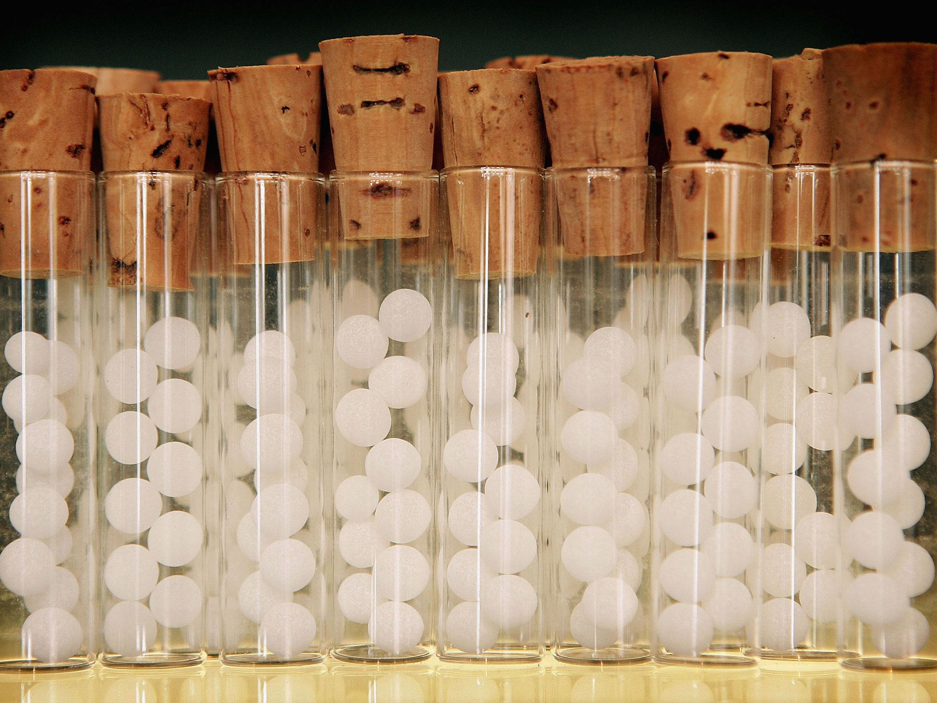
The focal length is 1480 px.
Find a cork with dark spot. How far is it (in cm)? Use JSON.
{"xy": [714, 132], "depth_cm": 11.4}
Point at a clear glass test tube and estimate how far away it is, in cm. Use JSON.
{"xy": [600, 411], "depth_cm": 11.5}
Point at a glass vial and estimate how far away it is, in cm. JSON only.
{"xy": [708, 408], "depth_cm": 11.4}
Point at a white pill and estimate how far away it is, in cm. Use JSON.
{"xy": [876, 599], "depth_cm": 11.3}
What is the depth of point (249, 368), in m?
0.116
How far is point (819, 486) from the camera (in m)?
0.117
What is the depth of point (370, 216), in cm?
11.5
